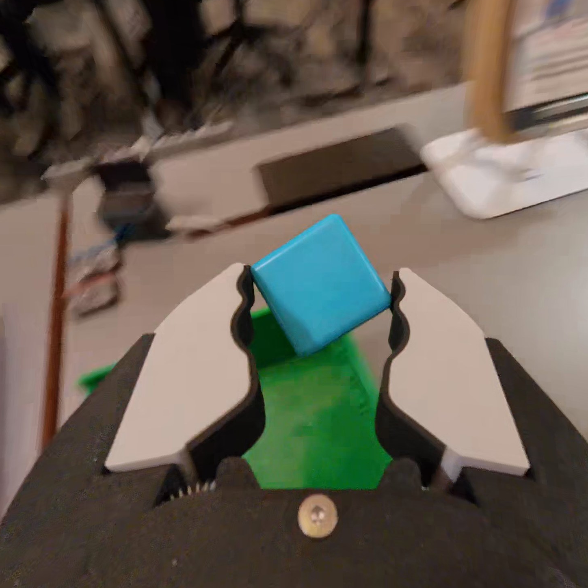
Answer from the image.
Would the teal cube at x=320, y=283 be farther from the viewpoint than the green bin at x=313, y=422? no
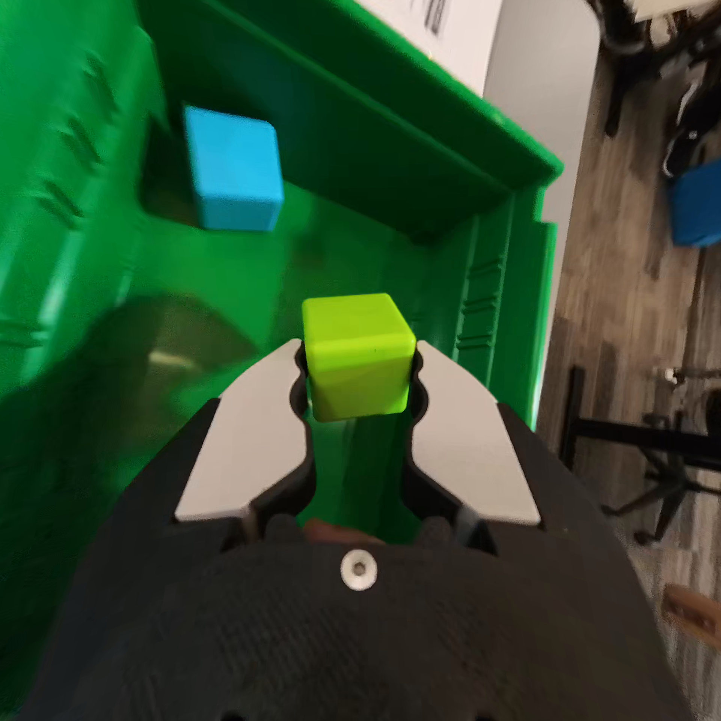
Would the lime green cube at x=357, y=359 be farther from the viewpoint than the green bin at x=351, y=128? no
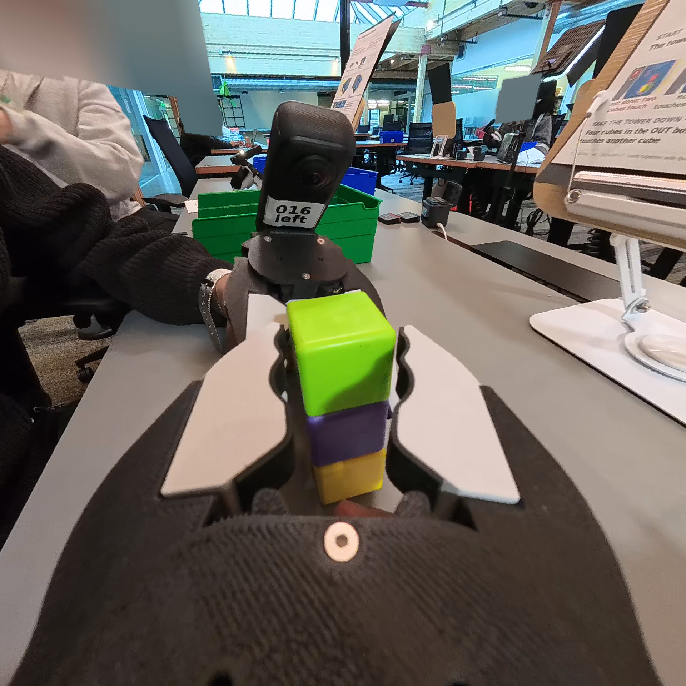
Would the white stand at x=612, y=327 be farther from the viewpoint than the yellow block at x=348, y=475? yes
